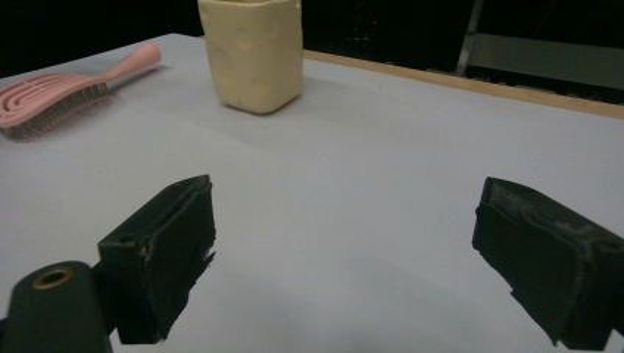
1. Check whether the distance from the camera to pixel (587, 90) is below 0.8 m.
no
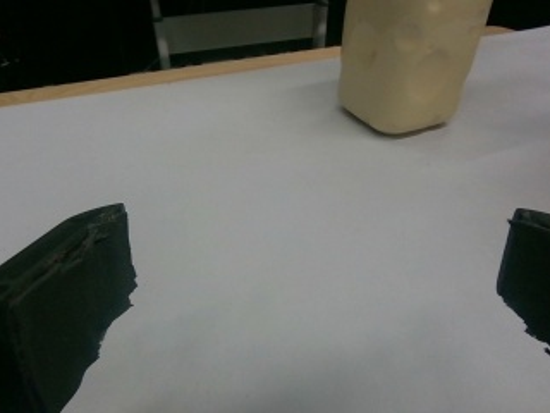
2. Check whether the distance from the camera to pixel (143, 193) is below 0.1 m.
no
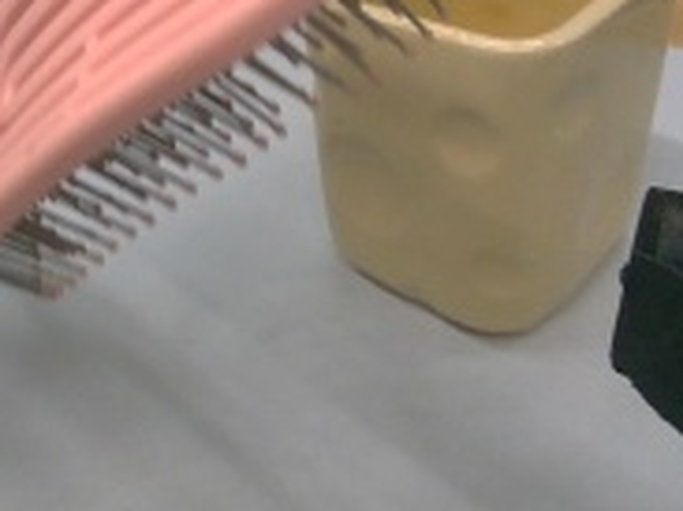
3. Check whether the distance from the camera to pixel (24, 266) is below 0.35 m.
yes
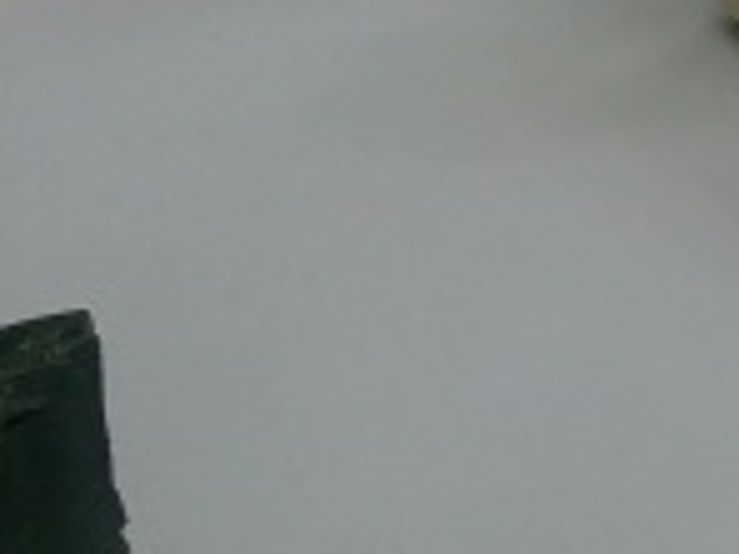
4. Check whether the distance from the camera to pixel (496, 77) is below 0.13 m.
no
